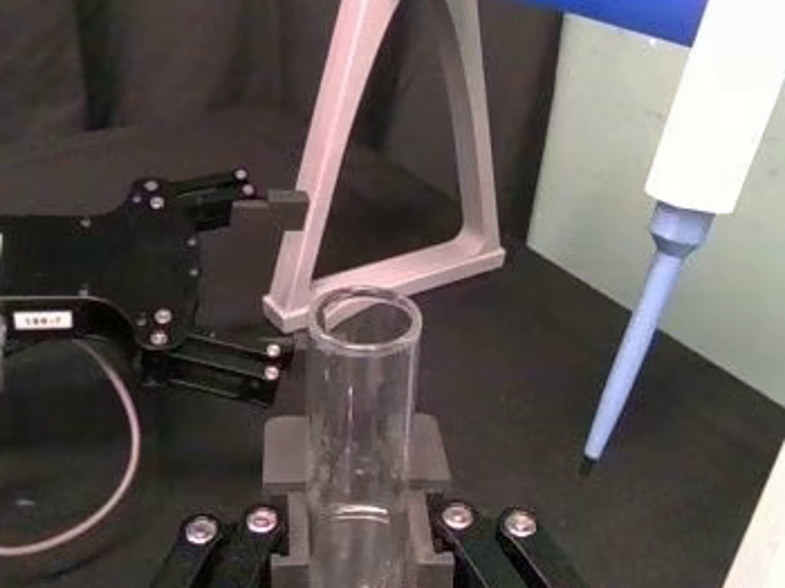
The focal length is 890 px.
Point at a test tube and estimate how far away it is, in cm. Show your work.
Position in the image: (362, 326)
Edge pixels: (310, 454), (406, 457)
Size in the image = sqrt((406 - 310)**2 + (457 - 454)**2) = 96 px
Physical size ~ 1.5 cm
Depth = focal length * physical size / size in the image = 890 * 1.5 / 96 = 13.9 cm
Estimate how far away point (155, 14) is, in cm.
79.0
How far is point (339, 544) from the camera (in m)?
0.141
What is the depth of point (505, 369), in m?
0.488
